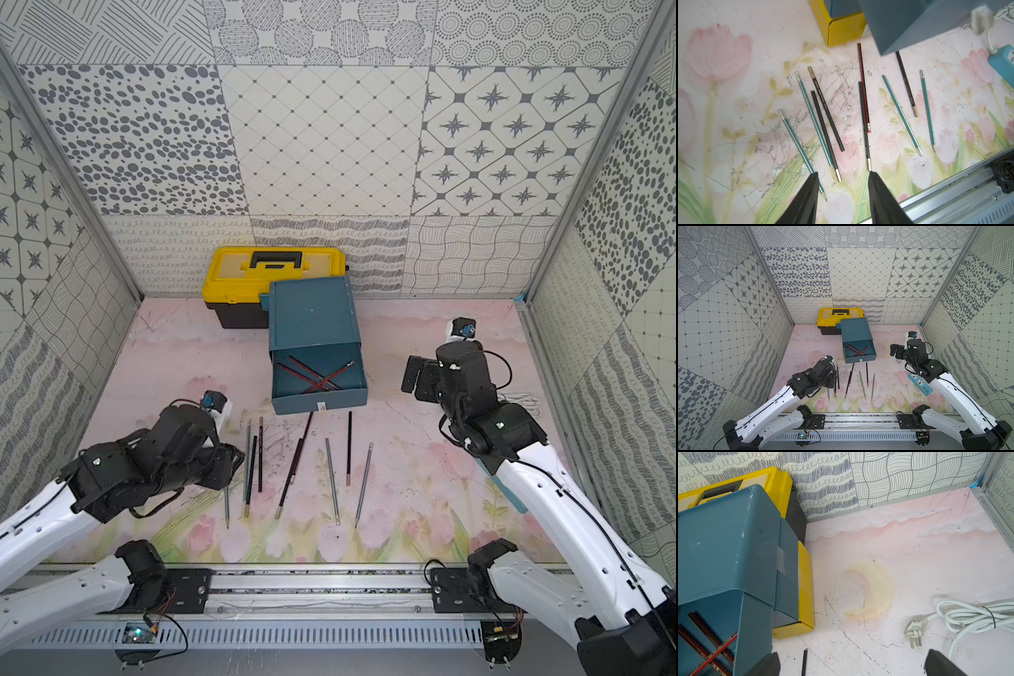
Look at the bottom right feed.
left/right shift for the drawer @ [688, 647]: 24.9 cm left.
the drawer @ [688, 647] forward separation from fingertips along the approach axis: 10.2 cm.
